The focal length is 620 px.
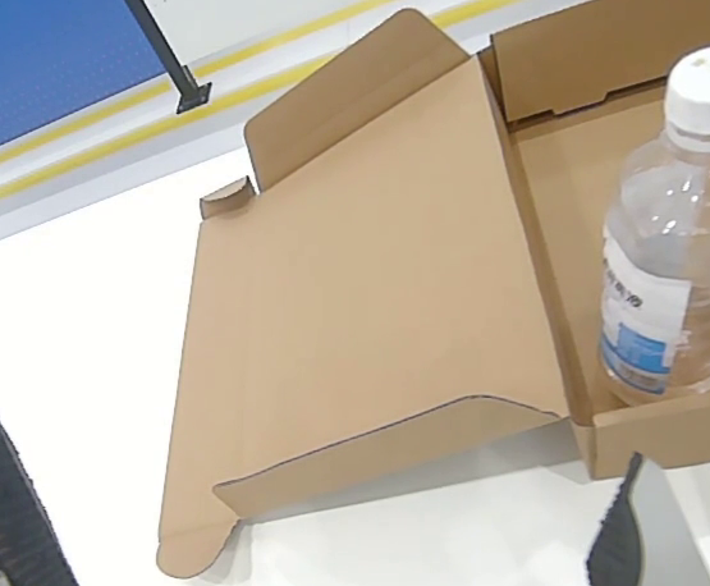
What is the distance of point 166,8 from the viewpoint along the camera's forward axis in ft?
7.829

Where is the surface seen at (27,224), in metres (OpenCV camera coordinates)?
(-1.249, -0.264, 2.390)

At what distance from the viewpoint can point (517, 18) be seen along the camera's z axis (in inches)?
86.14

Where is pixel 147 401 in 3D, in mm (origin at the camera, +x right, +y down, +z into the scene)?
(-164, 83, 473)

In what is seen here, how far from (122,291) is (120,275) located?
0.071 feet

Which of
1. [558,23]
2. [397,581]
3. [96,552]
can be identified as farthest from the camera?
[558,23]

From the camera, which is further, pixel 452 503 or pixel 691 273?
pixel 452 503

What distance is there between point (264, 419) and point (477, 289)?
16.1 cm

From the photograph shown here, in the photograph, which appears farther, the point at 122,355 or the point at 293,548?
the point at 122,355

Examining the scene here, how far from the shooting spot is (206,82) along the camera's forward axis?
2572mm

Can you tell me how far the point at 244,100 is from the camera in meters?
2.400

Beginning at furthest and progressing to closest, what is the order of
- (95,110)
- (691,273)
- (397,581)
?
(95,110) → (397,581) → (691,273)

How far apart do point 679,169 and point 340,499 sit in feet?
0.810

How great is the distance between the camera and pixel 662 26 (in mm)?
470

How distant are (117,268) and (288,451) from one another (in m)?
0.312

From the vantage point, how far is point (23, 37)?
7.966 feet

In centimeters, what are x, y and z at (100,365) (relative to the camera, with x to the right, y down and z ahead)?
(-21.8, 6.0, 51.8)

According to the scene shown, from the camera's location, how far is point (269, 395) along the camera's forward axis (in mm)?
412

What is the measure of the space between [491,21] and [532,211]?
1988mm

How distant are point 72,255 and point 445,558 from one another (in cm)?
49.6

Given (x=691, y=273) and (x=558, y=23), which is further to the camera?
(x=558, y=23)

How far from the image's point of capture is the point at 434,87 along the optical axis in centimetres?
49.4

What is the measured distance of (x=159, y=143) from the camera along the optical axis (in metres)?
2.422
